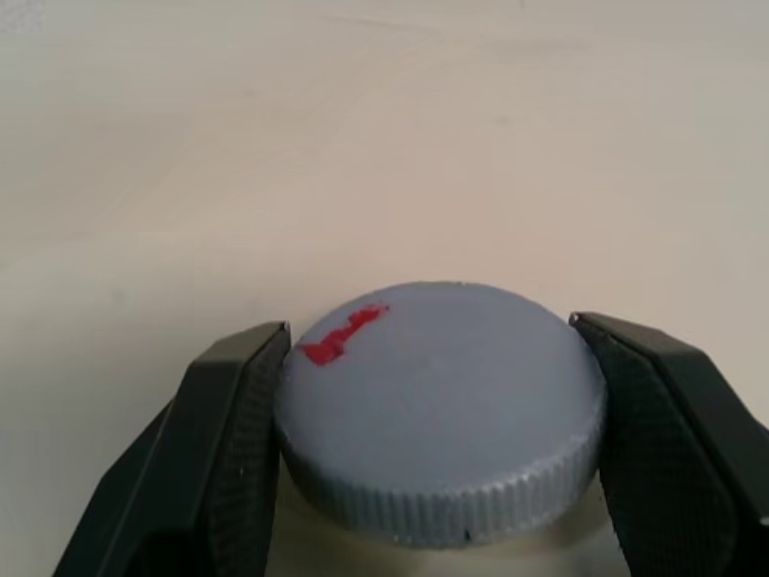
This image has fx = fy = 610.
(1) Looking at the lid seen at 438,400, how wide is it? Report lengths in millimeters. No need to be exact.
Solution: ~44 mm
